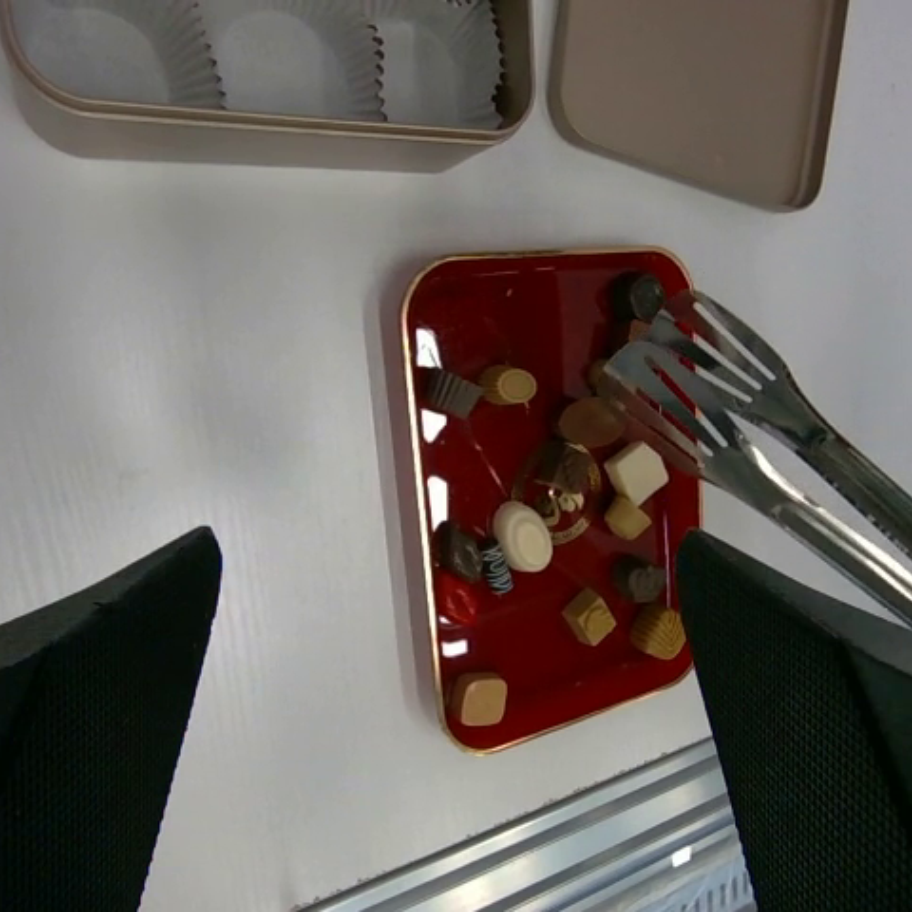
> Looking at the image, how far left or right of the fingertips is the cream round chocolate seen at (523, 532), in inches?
Right by 1.3 in.
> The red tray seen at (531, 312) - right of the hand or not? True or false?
True.
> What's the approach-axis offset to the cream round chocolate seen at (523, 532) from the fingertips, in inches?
4.9 in.
